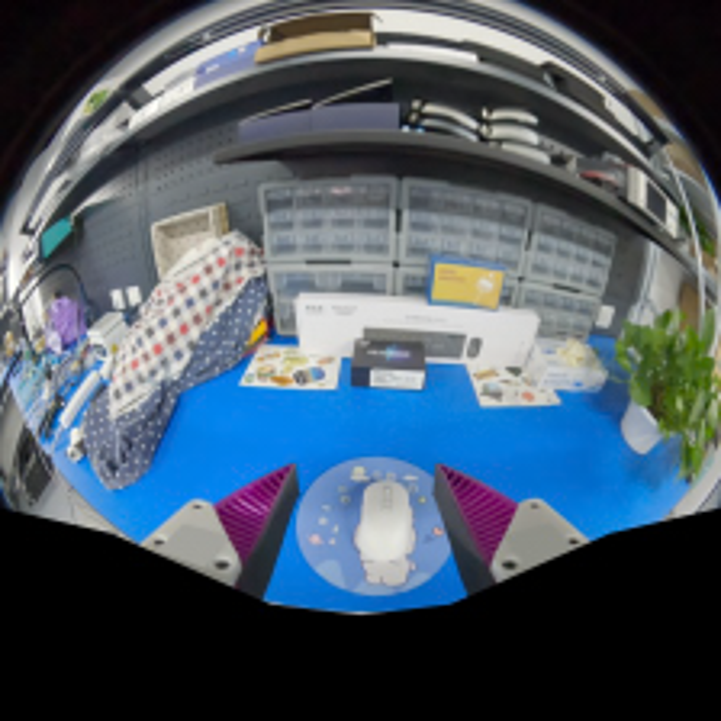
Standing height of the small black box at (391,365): 0.06 m
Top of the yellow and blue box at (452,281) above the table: 0.23 m
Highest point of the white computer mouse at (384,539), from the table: 0.04 m
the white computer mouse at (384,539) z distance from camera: 0.29 m
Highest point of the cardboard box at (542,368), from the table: 0.07 m
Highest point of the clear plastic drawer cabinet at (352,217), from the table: 0.37 m
